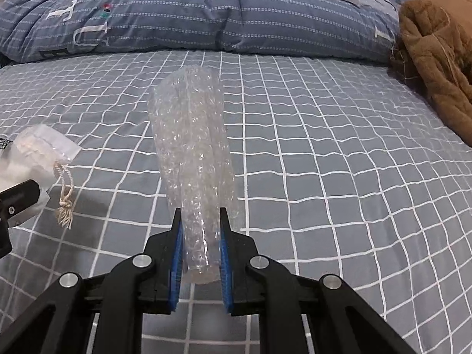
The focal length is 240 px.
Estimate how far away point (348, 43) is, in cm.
56.9
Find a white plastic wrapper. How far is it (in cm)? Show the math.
Position in the image: (193, 153)
Edges: (163, 179), (232, 169)
Size in pixels = √((232 - 163)² + (179 - 169)²) = 70 px
Actual size ≈ 4.1 cm
Depth = focal length × actual size / size in pixels = 240 × 4.1 / 70 = 14.1 cm
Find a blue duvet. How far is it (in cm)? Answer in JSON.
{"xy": [146, 10], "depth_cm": 56.5}
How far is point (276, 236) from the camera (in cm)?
22.1
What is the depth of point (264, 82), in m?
0.498
